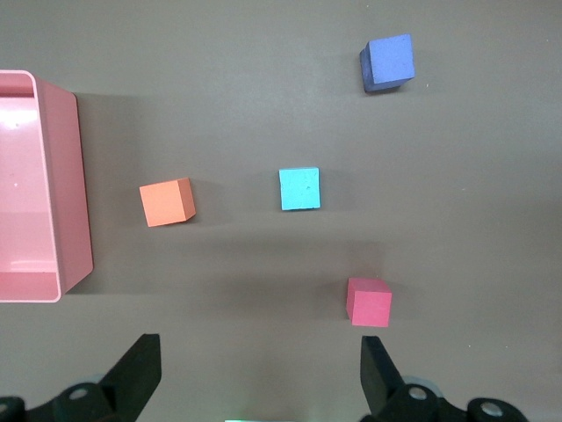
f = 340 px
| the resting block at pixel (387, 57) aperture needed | 2.9 inches |
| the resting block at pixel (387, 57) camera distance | 18.5 inches |
